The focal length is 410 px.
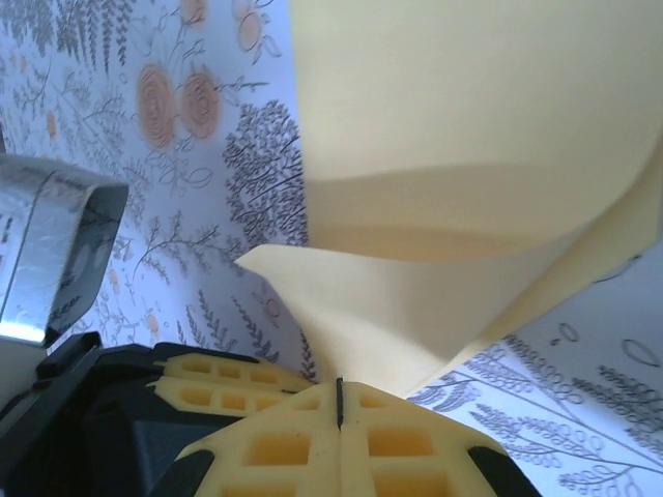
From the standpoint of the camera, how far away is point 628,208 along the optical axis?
0.08m

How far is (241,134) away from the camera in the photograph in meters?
0.15

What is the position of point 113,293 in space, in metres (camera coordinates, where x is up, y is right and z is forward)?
(-0.033, -0.159, 0.288)

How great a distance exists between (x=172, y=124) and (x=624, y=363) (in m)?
0.19

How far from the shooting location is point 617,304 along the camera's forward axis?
0.272 feet

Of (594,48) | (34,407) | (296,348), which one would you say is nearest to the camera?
(594,48)

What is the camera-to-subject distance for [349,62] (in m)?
0.12

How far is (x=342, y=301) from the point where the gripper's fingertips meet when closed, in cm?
4.1

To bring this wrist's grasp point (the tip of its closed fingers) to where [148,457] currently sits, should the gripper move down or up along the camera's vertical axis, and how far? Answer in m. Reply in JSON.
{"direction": "down", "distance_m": 0.019}

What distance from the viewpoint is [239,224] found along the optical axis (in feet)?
0.55

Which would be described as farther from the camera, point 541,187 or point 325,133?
point 325,133

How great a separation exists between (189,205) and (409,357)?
0.13m

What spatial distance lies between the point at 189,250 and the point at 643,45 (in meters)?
0.18

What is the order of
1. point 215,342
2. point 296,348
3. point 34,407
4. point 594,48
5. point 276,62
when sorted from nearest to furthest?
1. point 594,48
2. point 34,407
3. point 276,62
4. point 296,348
5. point 215,342

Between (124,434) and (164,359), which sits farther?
(164,359)

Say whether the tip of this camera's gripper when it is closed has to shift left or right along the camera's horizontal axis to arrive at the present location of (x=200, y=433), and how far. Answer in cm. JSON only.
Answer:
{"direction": "left", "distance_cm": 3.7}

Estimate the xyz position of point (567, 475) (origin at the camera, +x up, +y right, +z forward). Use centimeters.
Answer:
(-5.5, 5.6, 9.7)

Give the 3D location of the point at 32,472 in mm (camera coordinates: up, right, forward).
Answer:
(-49, -66, 88)

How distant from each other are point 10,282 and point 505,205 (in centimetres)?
11.9

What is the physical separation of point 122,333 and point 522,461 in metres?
0.28

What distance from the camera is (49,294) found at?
0.323ft

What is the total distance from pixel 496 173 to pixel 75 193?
0.330ft

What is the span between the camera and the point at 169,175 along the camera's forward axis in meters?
0.20

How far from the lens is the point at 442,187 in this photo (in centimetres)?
10.4

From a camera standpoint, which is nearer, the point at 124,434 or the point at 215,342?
the point at 124,434

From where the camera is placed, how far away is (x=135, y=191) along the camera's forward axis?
22.9 centimetres

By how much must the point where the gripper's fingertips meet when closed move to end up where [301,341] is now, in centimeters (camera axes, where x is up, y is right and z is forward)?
(0.0, -1.4, 6.1)
